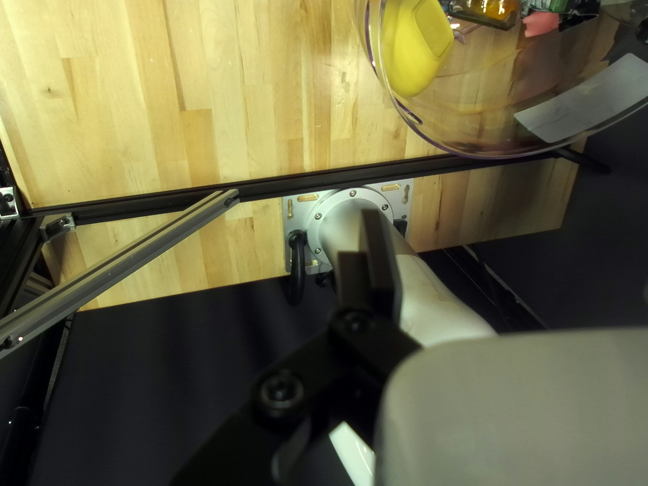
What's the length of the vector from the surface at x=440, y=417 to the surface at x=344, y=96?
Answer:
About 55.1 centimetres
Order the surface at x=344, y=96 and the surface at x=440, y=417 by distance to the camera: which is closest?
Answer:
The surface at x=440, y=417
What's the depth of the surface at x=358, y=105 in this frame?
Answer:
About 59.0 centimetres
Guess how far the surface at x=290, y=348 is from the lens.
Answer:
About 86.2 centimetres
Depth reading at the surface at x=441, y=464?
Answer:
About 6.2 centimetres
